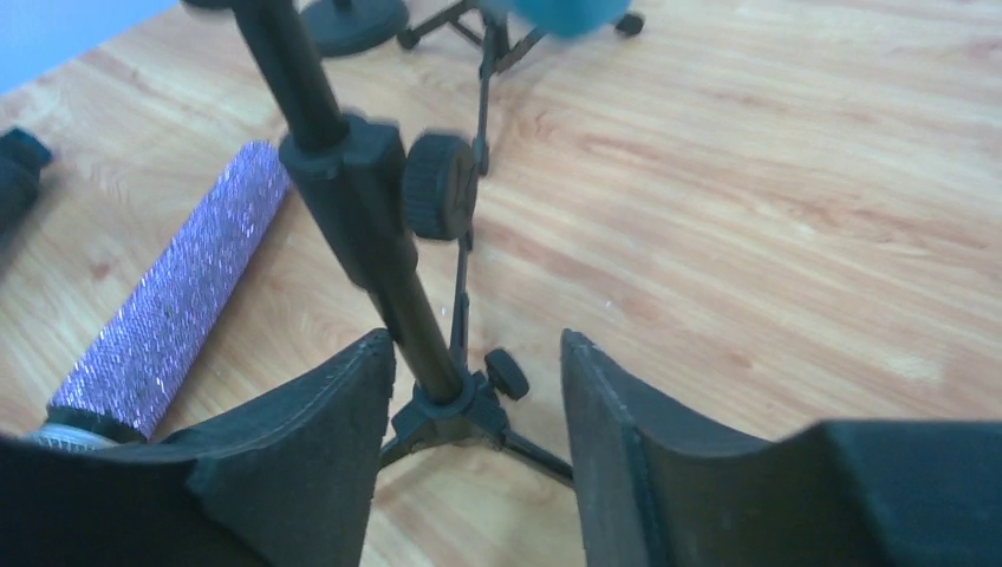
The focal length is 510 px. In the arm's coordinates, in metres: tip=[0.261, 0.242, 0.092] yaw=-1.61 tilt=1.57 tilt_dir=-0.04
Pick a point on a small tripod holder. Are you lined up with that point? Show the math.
Small tripod holder: pixel (381, 191)
Where the gripper would land if lowered straight down: (475, 341)
Gap right in the image ≈ -0.011 m
Gap up in the image ≈ 0.005 m
Image right, in the arm's axes = (cos(yaw), sin(yaw)) = (cos(-1.61), sin(-1.61)) = (-0.039, -0.999)
Image up, in the arm's axes = (-sin(yaw), cos(yaw)) = (0.999, -0.039)
Move = gap right × image right + gap up × image up = -0.011 × (-0.039, -0.999) + 0.005 × (0.999, -0.039) = (0.005, 0.011) m
New position = tip + move = (0.261, 0.242) + (0.005, 0.011) = (0.266, 0.253) m
Distance to move = √(0.005² + 0.011²) = 0.012 m
Lined up (within 0.02 m)? 0.012 < 0.02, so yes
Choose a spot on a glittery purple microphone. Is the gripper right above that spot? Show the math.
Glittery purple microphone: pixel (109, 402)
Where the gripper would land if lowered straight down: (475, 341)
Gap right in the image ≈ -0.166 m
Gap up in the image ≈ 0.014 m (as if seen from straight overhead; perspective puts the point's pixel below the landing spot)
Image right, in the arm's axes = (cos(yaw), sin(yaw)) = (cos(-1.61), sin(-1.61)) = (-0.039, -0.999)
Image up, in the arm's axes = (-sin(yaw), cos(yaw)) = (0.999, -0.039)
Move = gap right × image right + gap up × image up = -0.166 × (-0.039, -0.999) + 0.014 × (0.999, -0.039) = (0.020, 0.165) m
New position = tip + move = (0.261, 0.242) + (0.020, 0.165) = (0.281, 0.407) m
Distance to move = √(0.020² + 0.165²) = 0.166 m
Lined up (within 0.02 m)? 0.166 ≥ 0.02, so no
